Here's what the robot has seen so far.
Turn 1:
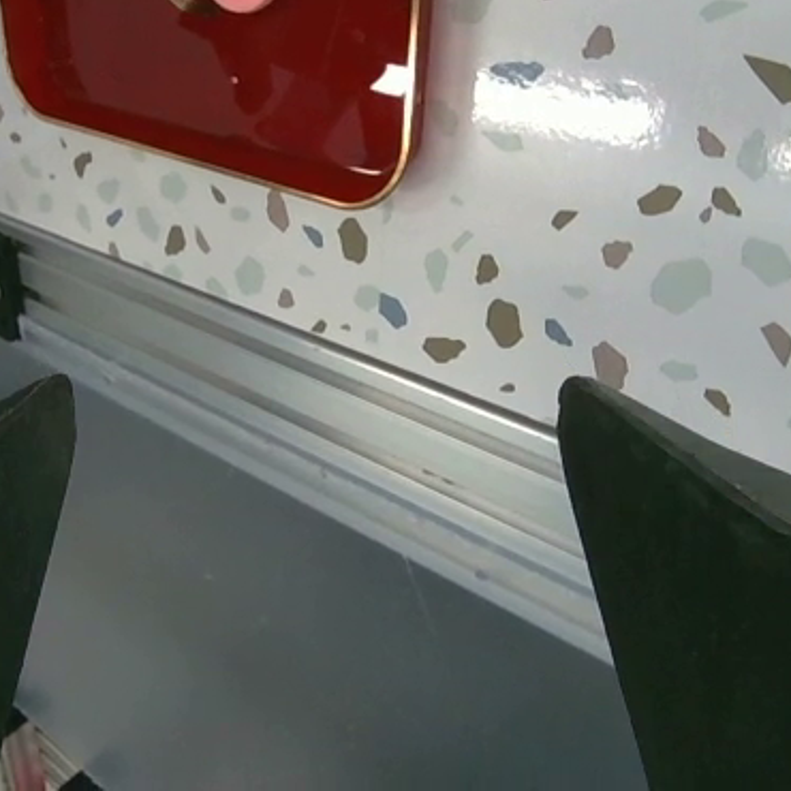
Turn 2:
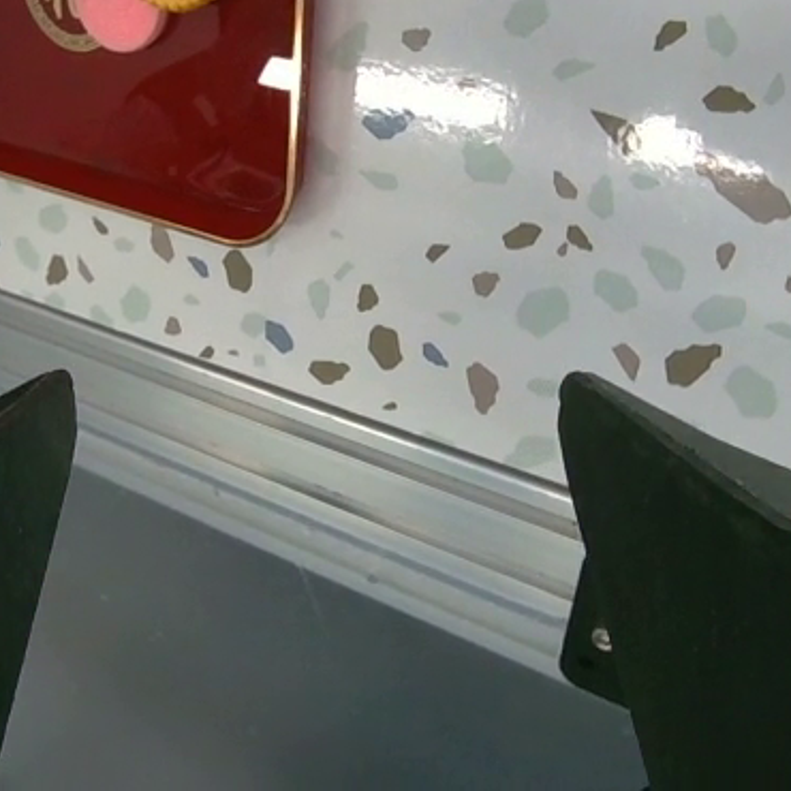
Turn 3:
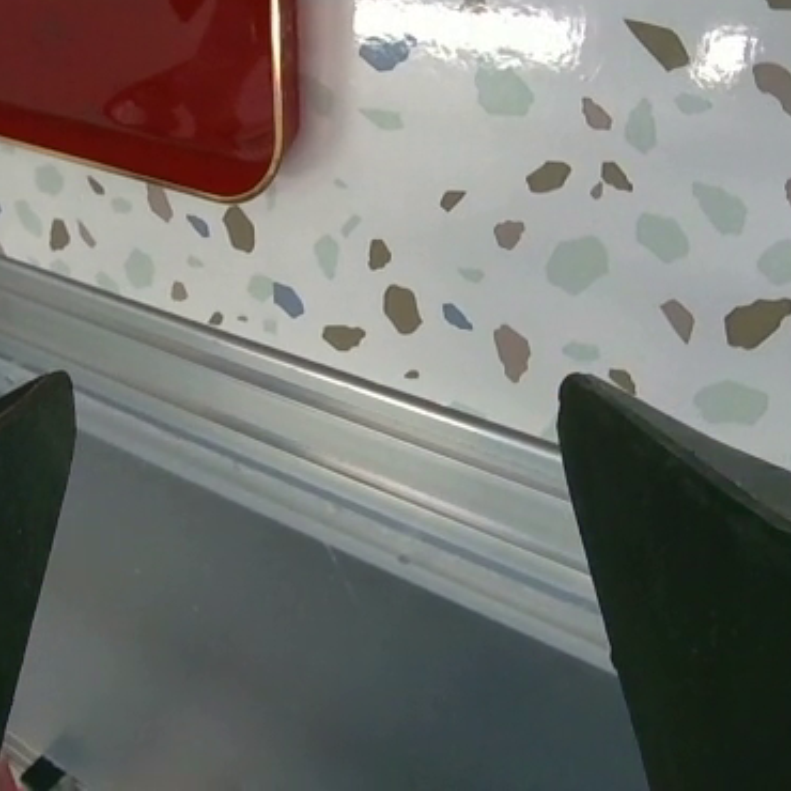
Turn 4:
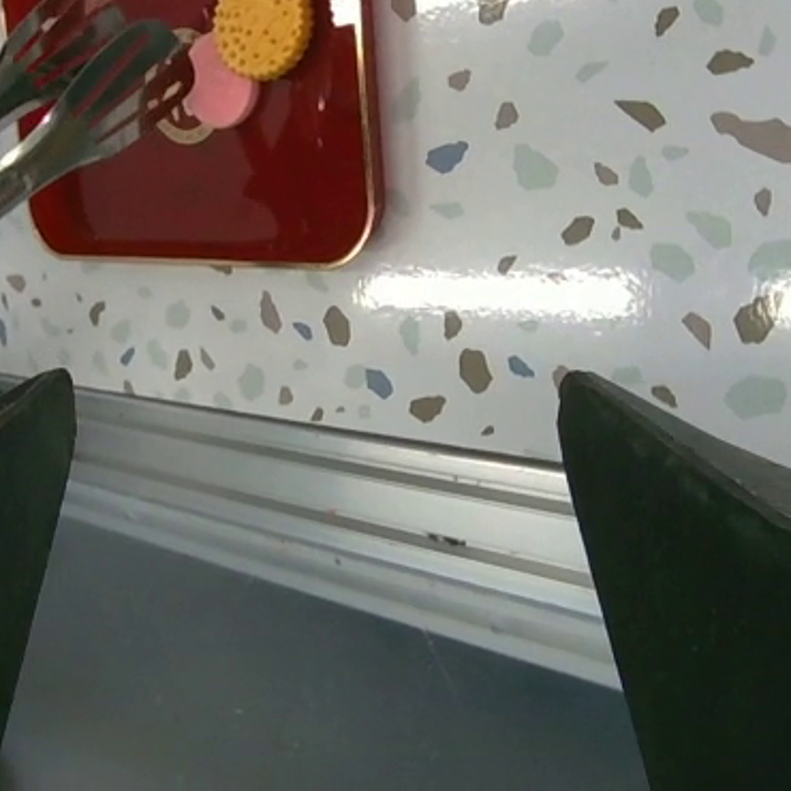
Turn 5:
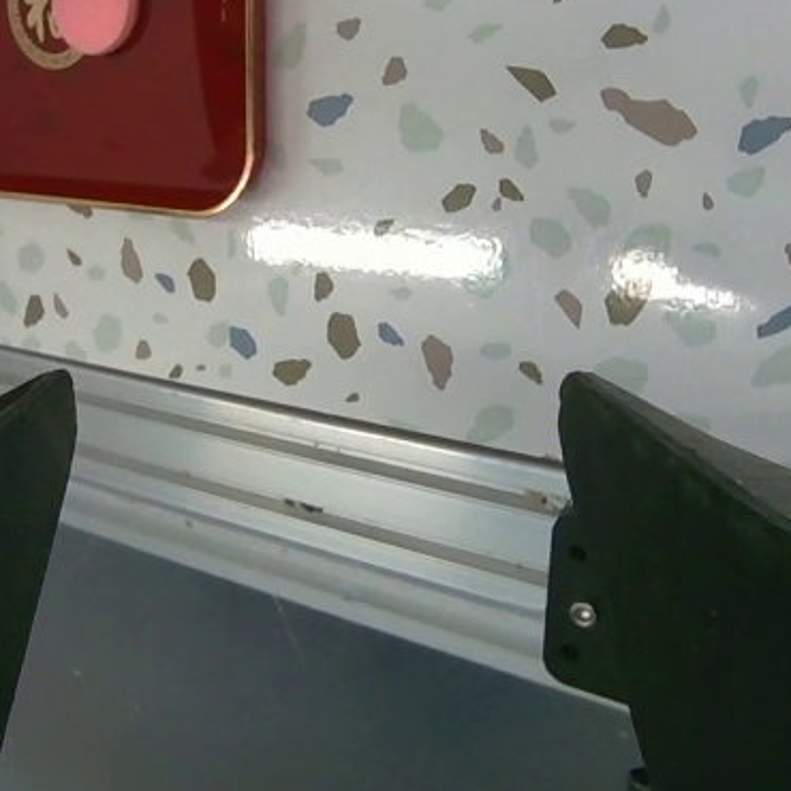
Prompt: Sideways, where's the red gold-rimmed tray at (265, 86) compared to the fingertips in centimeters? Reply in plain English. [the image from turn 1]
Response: Taken left-right from the claw, the red gold-rimmed tray at (265, 86) is located 2.2 centimetres left.

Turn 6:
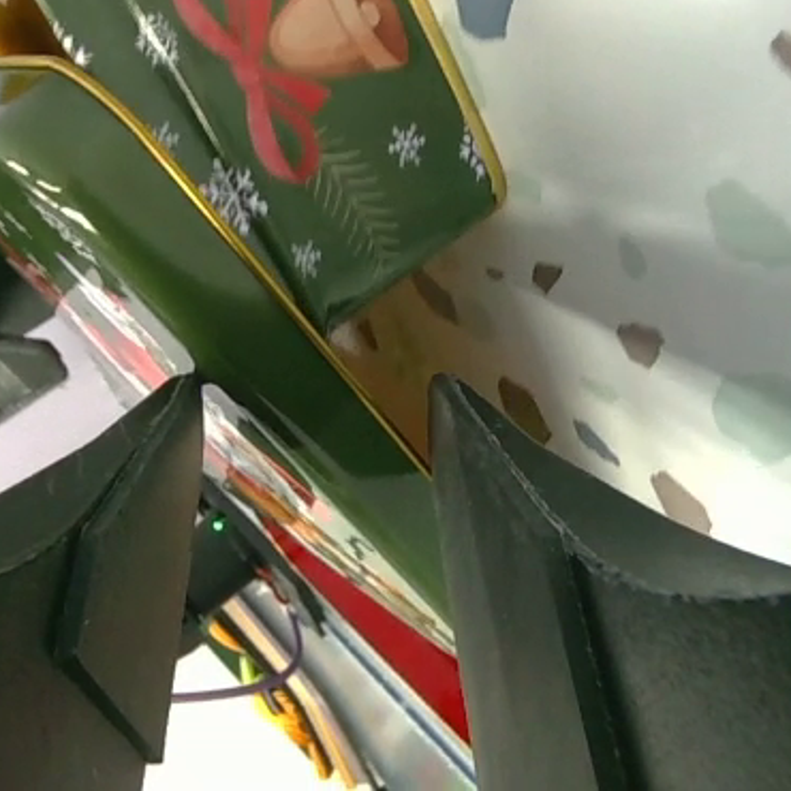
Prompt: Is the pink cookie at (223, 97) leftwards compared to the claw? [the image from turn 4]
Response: Yes

